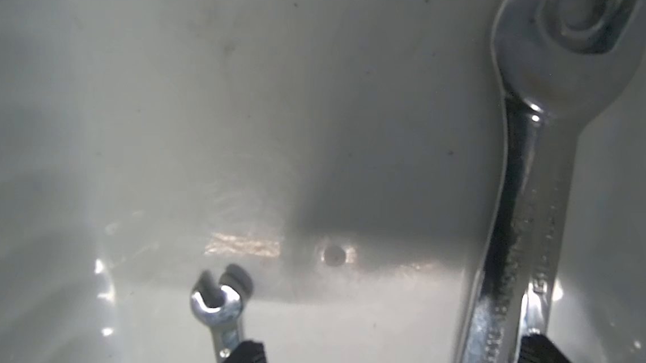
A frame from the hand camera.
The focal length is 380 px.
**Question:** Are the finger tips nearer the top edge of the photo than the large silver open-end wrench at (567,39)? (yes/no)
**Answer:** no

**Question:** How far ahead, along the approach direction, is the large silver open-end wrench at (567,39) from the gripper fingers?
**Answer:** 0.032 metres

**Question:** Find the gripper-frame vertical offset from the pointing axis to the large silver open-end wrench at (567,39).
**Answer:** up 0.065 metres

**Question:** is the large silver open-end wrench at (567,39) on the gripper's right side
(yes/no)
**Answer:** yes

